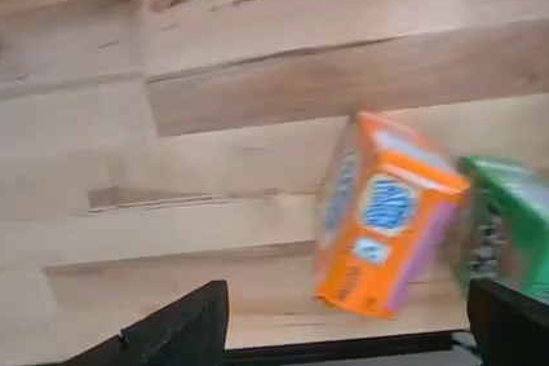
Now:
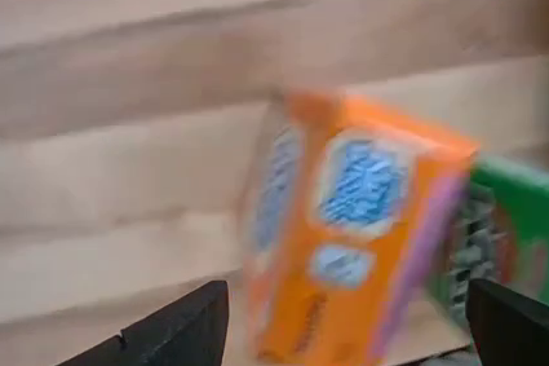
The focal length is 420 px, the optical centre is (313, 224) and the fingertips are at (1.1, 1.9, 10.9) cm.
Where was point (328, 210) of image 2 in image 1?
[367, 216]
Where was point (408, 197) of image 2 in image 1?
[416, 216]
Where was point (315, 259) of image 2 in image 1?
[357, 244]
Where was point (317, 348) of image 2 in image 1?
[352, 298]
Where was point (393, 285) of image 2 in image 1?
[402, 267]
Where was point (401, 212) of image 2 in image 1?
[410, 224]
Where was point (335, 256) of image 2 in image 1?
[368, 244]
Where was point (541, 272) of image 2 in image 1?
[525, 273]
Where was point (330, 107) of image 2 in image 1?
[373, 154]
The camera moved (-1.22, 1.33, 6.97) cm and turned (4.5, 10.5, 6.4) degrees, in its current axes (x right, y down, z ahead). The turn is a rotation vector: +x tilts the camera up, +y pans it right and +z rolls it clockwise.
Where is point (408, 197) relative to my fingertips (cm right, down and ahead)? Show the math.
Same point in image 1: (416, 216)
Lens distortion: small
Without the rotation = (416, 216) rotated by (-4.5, -10.5, -6.4) degrees = (338, 242)
Parallax in x = 338 - 408 = -70 px
Pixels from centre = 338 - 313 = 25 px
Depth = (focal length * move right - pixels from centre * move ahead) / parallax = (420 * (-1.22) - 25 * 6.97) / (-70) = (-512.4 - 174.25) / (-70) = -686.65 / (-70) = 9.8 cm
Right of the camera = (x - centre x) * depth / focal length = (408 - 313) * 9.8 / 420 = 2.2 cm
Down from the camera = (y - centre y) * depth / focal length = (197 - 224) * 9.8 / 420 = -0.6 cm
From the fingertips = (right, down, depth) - fingertips = (2.2, -0.6, 9.8) - (1.1, 1.9, 10.9) = (1.1, -2.5, -1.1) cm
Between the fingers? no
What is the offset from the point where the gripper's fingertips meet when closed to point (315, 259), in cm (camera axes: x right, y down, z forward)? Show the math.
Same point in image 1: (357, 244)
Lens distortion: small
Without the rotation = (357, 244) rotated by (-4.5, -10.5, -6.4) degrees = (284, 276)
Parallax in x = 284 - 315 = -31 px
Pixels from centre = 284 - 313 = -29 px
Depth = (focal length * move right - pixels from centre * move ahead) / parallax = (420 * (-1.22) - (-29) * 6.97) / (-31) = (-512.4 - (-202.13)) / (-31) = -310.27 / (-31) = 10.0 cm
Right of the camera = (x - centre x) * depth / focal length = (315 - 313) * 10.0 / 420 = 0.0 cm
Down from the camera = (y - centre y) * depth / focal length = (259 - 224) * 10.0 / 420 = 0.8 cm
From the fingertips = (right, down, depth) - fingertips = (0.0, 0.8, 10.0) - (1.1, 1.9, 10.9) = (-1.1, -1.1, -0.9) cm
Between the fingers? maybe
